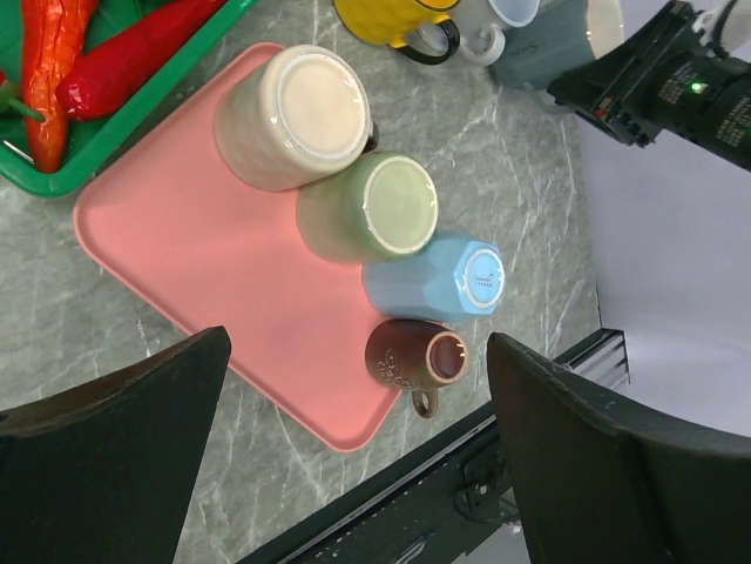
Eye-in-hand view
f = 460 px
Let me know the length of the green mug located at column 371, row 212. around 11.5 cm
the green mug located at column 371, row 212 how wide around 7.8 cm
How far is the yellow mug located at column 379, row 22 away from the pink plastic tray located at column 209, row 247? around 23.8 cm
